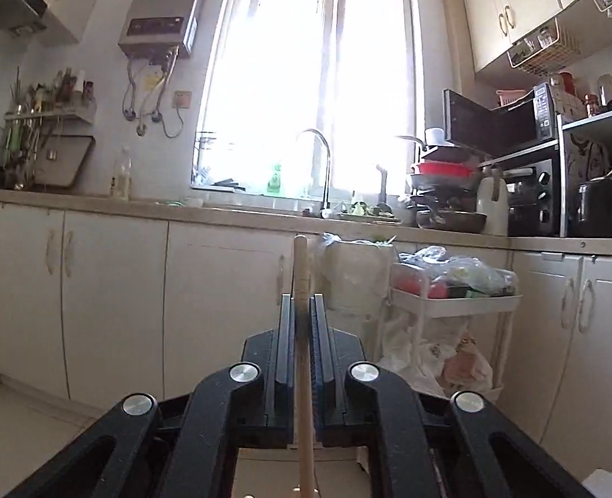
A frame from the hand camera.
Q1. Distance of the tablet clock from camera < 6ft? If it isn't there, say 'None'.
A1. None

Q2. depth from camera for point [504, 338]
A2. Roughly 2.9ft.

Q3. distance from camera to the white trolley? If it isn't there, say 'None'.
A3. Roughly 2.5ft.

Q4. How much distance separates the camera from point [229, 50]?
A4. Roughly 5.0ft.

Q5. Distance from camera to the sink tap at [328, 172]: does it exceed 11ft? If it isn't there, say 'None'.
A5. Nope.

